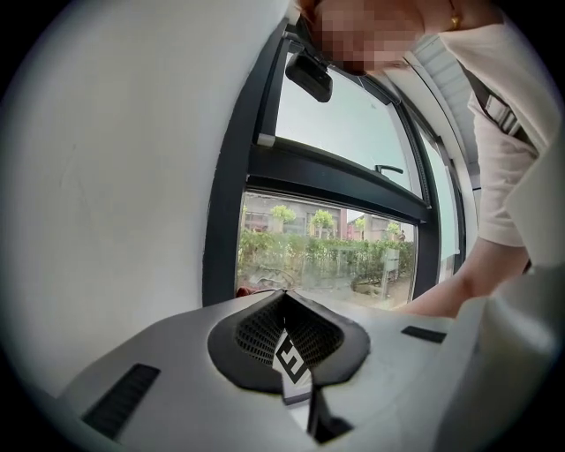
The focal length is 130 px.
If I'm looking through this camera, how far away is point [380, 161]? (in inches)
17.6
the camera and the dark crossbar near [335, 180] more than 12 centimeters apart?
Yes
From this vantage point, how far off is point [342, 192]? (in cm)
29.4
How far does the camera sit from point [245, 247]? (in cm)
31.7
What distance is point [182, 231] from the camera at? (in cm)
14.2
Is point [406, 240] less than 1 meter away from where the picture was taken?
Yes
